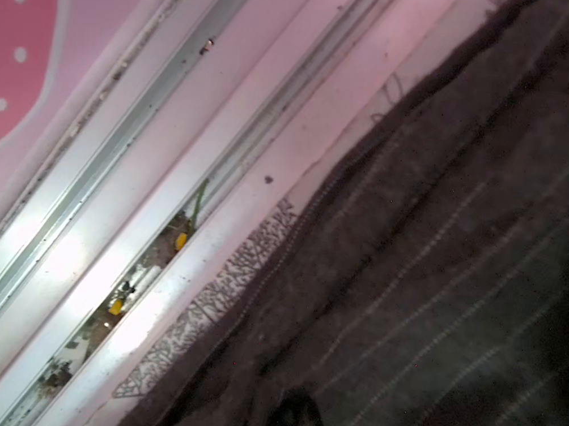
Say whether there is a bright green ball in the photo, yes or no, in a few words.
No, there isn't.
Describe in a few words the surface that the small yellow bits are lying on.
A dirty metal track channel
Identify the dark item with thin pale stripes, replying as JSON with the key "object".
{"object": "striped dark fabric"}
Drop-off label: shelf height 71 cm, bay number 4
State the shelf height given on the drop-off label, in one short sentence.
The shelf height is 71 cm.
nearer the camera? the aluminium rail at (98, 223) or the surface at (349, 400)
the surface at (349, 400)
